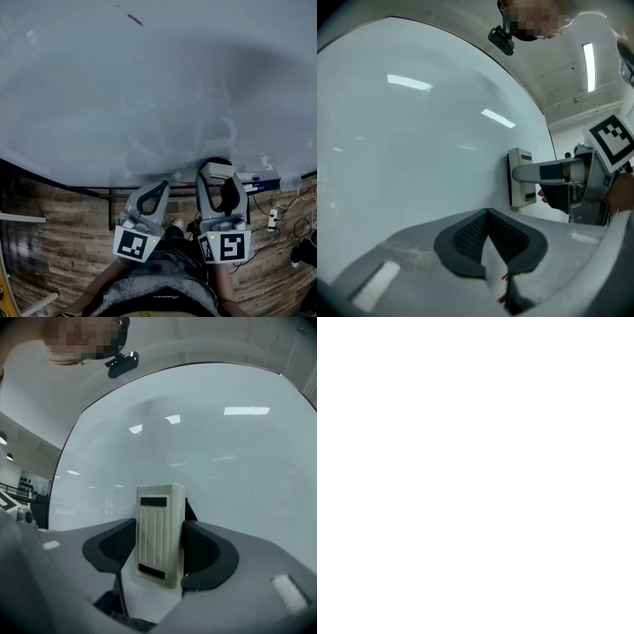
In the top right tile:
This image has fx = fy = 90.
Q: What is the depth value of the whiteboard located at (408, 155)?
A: 0.109 metres
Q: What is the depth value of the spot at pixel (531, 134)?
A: 0.356 metres
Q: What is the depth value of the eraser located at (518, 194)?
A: 0.159 metres
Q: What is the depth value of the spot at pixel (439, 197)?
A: 0.120 metres
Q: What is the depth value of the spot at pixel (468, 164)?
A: 0.158 metres
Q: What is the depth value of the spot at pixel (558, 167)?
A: 0.098 metres
